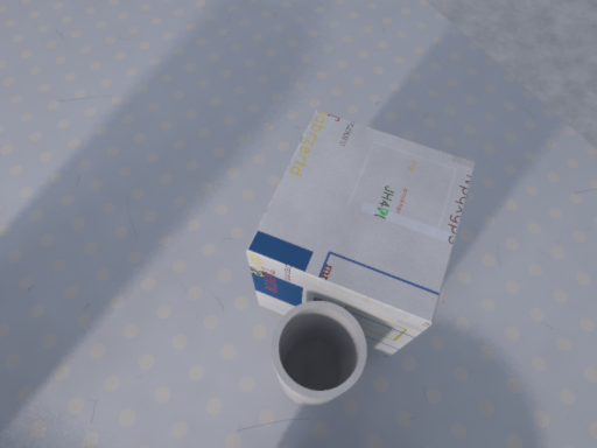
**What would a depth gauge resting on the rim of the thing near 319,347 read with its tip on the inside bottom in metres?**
0.073

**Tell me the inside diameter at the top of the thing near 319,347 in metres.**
0.037

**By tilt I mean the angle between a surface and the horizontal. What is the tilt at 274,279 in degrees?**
90

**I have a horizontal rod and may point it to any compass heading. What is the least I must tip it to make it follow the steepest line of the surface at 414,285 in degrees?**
0

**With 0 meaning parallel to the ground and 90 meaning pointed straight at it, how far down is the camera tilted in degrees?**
64

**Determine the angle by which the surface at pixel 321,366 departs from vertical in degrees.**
90

